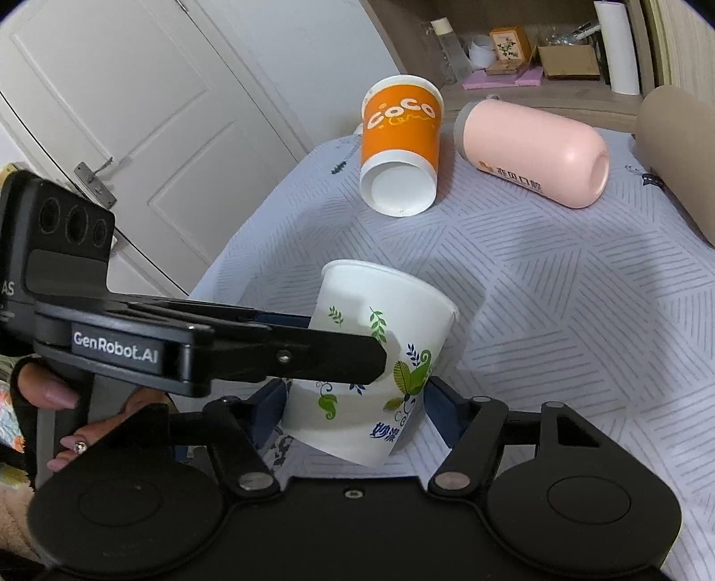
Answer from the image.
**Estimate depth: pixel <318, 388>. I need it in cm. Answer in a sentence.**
From where the picture was taken, pixel <318, 388> is about 11.8 cm away.

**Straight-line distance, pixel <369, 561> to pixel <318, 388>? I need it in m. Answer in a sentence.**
Pixel <369, 561> and pixel <318, 388> sit about 0.081 m from each other.

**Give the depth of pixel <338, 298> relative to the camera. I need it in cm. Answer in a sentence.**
Pixel <338, 298> appears at a camera distance of 12.4 cm.

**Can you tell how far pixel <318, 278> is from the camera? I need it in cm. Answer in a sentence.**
Pixel <318, 278> has a depth from the camera of 27.1 cm.

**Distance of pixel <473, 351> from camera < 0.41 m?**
Yep.

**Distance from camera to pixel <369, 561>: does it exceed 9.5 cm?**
Nope.

